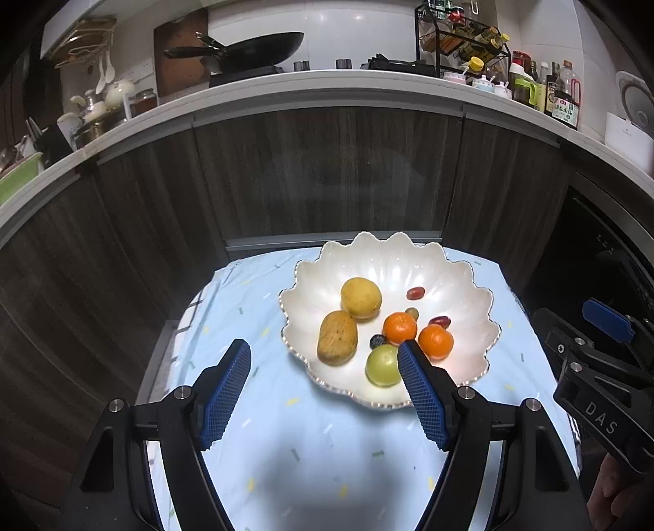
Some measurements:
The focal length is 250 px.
From the look of it, the table at (261, 469) is 8 inches from the camera.
The green fruit at (382, 364) lies at roughly 10 inches from the camera.
Taking depth into account, the table at (261, 469) and the green fruit at (382, 364) are 7 inches apart.
Measured from the camera, the point at (251, 81) is 14 inches away.
The point at (487, 260) and the point at (144, 234) sit about 34 inches from each other.
The picture puts the point at (531, 284) at a depth of 26 inches.
